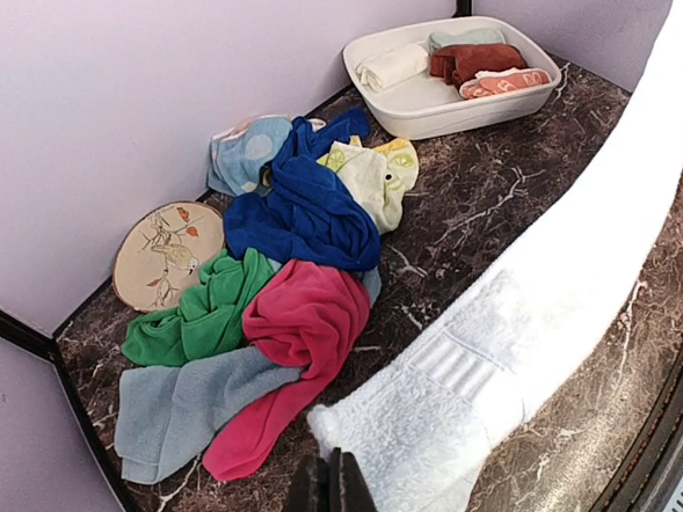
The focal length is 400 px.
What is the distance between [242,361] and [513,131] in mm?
551

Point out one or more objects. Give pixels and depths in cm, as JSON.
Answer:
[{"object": "cloth", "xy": [515, 328], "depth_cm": 12.2}, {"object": "round tan patterned disc", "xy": [165, 251], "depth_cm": 57.6}]

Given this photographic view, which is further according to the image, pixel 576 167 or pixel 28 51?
pixel 576 167

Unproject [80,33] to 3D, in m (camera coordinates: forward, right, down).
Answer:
(0.365, -0.320, -0.281)

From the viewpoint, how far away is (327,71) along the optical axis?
706mm

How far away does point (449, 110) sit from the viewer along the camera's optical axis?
0.55 metres

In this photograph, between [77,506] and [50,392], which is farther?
[50,392]

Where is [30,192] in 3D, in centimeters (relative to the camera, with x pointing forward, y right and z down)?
(42.8, -42.9, -8.9)

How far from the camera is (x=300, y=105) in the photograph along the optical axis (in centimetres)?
71.2

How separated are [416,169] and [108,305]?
52.7 centimetres

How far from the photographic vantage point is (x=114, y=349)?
1.670 feet

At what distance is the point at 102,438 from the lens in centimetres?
43.7

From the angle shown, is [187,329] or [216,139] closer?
[187,329]

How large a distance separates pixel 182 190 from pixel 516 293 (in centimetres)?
61.2

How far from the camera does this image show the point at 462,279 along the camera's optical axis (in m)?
0.49

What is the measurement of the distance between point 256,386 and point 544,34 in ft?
3.13

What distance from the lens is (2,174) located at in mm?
382

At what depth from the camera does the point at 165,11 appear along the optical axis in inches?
16.95
